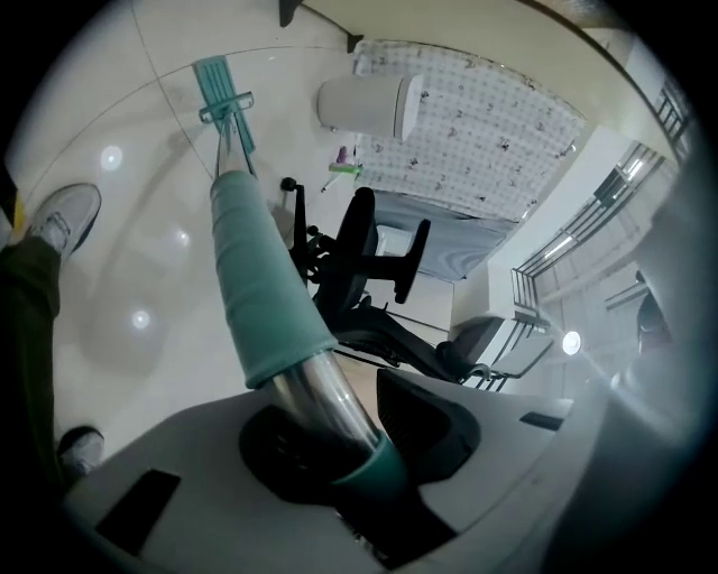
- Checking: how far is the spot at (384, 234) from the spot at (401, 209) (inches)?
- Approx. 14.2 inches
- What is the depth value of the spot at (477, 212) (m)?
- Approx. 1.462 metres
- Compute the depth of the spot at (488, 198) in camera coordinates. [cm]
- Approx. 130.3 centimetres
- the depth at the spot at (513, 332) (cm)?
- Approx. 254.3 centimetres
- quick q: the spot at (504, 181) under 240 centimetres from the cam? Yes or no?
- Yes
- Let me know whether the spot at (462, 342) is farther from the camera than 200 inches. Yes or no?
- No
